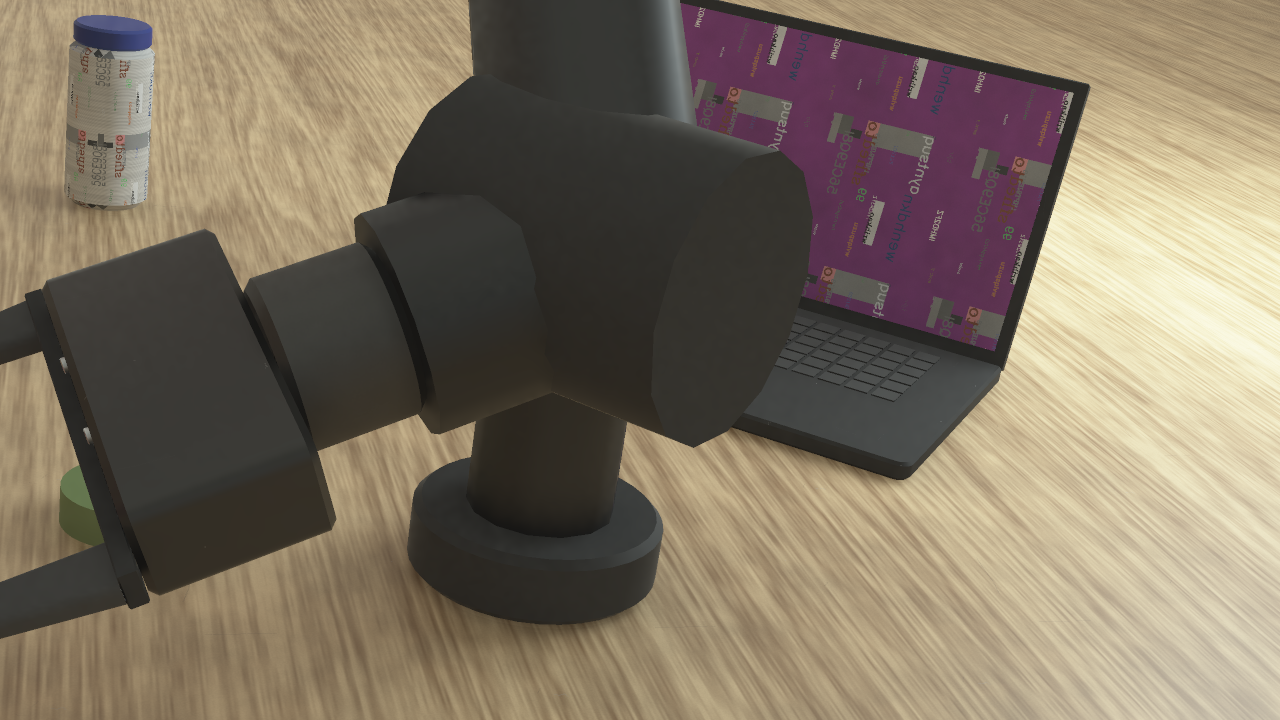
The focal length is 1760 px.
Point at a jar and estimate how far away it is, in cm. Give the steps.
Pixel: (109, 112)
Opposite edges: (105, 210), (113, 16)
Span in the image = √((113 − 105)² + (210 − 16)²) = 194 px
Real span ≈ 14.2 cm
Depth = focal length × real span / span in the image = 1760 × 14.2 / 194 = 128.8 cm
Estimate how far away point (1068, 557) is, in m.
1.000
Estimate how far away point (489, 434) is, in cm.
84.3
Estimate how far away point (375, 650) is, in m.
0.794
